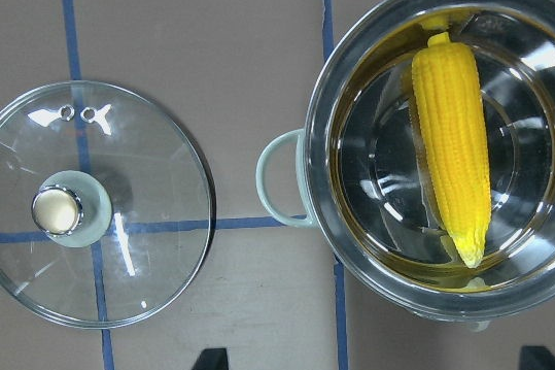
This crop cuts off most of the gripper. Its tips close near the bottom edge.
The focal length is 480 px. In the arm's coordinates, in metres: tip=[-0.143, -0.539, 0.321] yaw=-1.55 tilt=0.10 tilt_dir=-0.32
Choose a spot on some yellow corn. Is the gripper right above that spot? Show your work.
Yellow corn: at (453, 142)
Where the gripper would land: (351, 268)
Offset right in the picture ≈ 0.081 m
Offset up in the picture ≈ 0.091 m
Picture right, in the arm's axes = (cos(yaw), sin(yaw)) = (cos(-1.55), sin(-1.55)) = (0.021, -1.000)
Picture up, in the arm's axes = (-sin(yaw), cos(yaw)) = (1.000, 0.021)
Move = offset right * picture right + offset up * picture up = 0.081 * (0.021, -1.000) + 0.091 * (1.000, 0.021) = (0.093, -0.079) m
Target = tip + move = (-0.143, -0.539) + (0.093, -0.079) = (-0.050, -0.618) m
Distance to move = sqrt(0.093^2 + (-0.079)^2) = 0.122 m
Lined up (within 0.02 m)? 0.122 >= 0.02, so no
